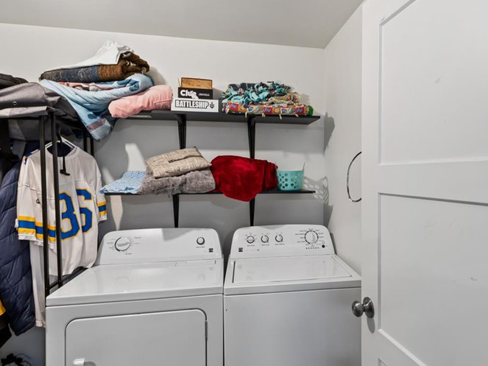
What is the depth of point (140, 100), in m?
1.67
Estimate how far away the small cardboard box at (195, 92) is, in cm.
173.5
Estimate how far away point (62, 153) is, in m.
1.59
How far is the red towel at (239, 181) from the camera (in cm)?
173.2
